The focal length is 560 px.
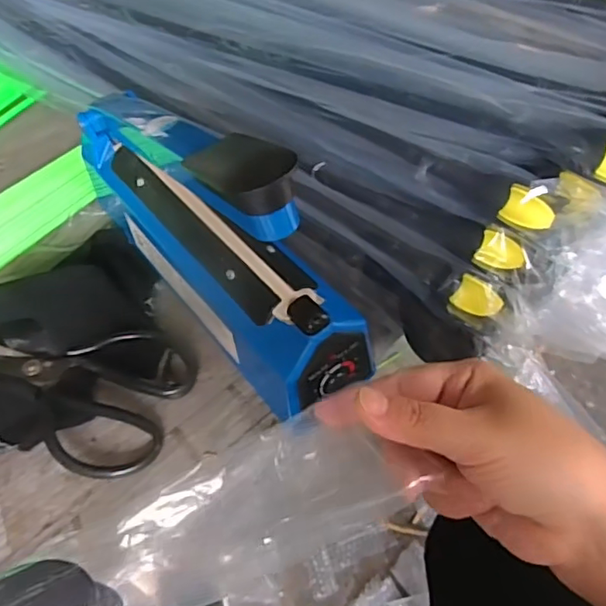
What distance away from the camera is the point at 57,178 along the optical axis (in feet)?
1.663

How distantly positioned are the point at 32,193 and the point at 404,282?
33.5cm

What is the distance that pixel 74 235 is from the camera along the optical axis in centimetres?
50.6

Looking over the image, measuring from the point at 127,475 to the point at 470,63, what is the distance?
0.373 m

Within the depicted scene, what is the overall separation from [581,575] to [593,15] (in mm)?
324

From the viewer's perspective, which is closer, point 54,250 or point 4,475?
point 4,475

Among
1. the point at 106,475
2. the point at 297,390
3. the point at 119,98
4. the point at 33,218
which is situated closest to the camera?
the point at 297,390

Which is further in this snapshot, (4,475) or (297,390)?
(4,475)

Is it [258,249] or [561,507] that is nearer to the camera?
[561,507]

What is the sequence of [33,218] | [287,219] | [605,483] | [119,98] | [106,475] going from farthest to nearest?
[33,218], [119,98], [106,475], [287,219], [605,483]

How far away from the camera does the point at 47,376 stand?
15.77 inches

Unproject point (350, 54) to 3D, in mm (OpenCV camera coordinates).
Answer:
(39, -202, 443)

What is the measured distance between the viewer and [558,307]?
363 mm

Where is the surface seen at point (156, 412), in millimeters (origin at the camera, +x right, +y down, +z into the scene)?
(-98, 73, 396)

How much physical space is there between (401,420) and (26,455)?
0.886 ft

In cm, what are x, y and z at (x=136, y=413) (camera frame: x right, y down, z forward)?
(-11.1, 7.3, 39.6)

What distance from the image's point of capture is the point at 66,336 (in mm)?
415

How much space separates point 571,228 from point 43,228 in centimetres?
42.3

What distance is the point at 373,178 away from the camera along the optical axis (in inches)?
16.98

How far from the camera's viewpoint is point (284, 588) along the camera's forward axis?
3.402 ft

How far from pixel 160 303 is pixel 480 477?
28.6 cm

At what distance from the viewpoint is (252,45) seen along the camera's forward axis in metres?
0.469

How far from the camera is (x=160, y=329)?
0.428 meters
